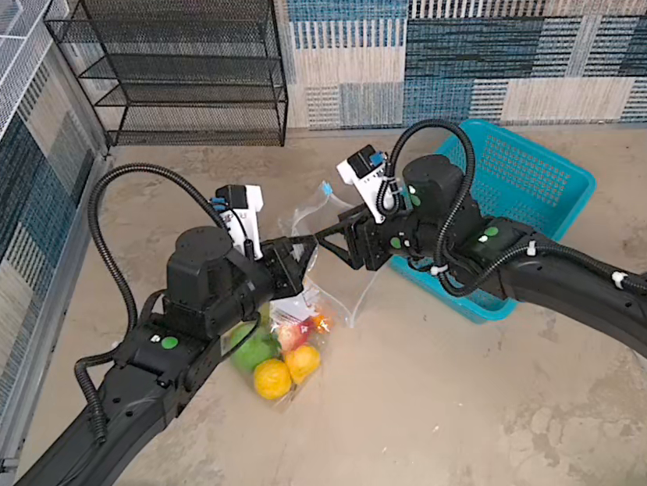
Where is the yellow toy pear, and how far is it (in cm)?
(272, 376), 85.2 cm
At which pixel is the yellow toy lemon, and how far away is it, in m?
(303, 362), 0.877 m
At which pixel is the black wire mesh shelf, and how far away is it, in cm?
(164, 57), 112.2 cm
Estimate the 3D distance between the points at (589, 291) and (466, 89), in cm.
71.6
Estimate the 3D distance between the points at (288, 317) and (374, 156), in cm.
28.1
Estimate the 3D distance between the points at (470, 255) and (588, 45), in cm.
66.4
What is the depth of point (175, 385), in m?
0.546
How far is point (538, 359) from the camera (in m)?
0.926
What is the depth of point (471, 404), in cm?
87.7
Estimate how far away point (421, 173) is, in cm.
67.2
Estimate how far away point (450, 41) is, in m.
1.106
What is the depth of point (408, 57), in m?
1.135
